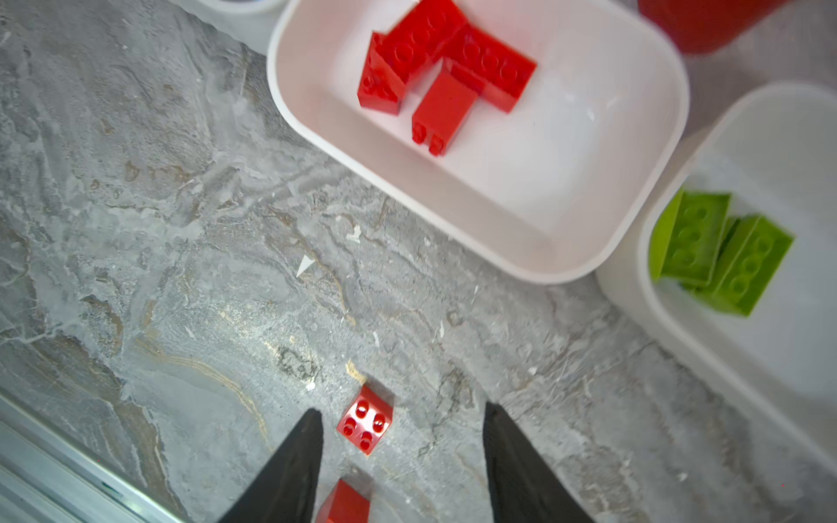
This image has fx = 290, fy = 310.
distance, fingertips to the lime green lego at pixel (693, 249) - 0.256 metres
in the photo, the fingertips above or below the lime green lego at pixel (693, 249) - below
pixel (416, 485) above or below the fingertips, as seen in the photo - below
